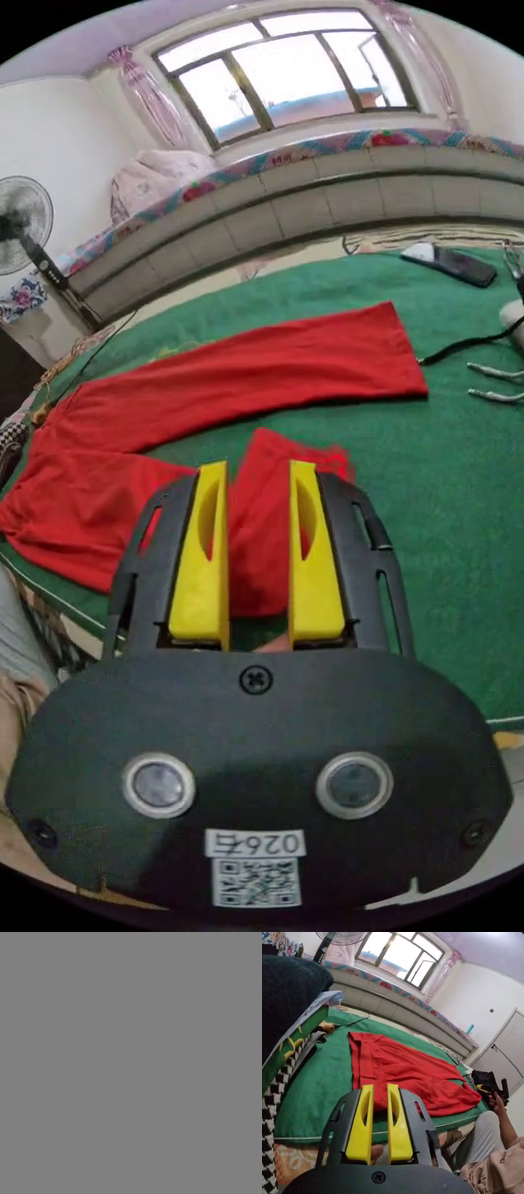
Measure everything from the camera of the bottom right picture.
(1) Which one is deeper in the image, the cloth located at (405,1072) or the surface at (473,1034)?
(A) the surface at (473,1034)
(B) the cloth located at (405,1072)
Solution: (A)
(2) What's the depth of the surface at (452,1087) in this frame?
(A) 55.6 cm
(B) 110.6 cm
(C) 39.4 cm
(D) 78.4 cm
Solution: (A)
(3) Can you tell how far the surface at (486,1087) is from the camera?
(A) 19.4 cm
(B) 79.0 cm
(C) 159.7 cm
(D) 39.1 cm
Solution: (B)
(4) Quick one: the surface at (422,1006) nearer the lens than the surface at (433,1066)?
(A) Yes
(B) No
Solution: (B)
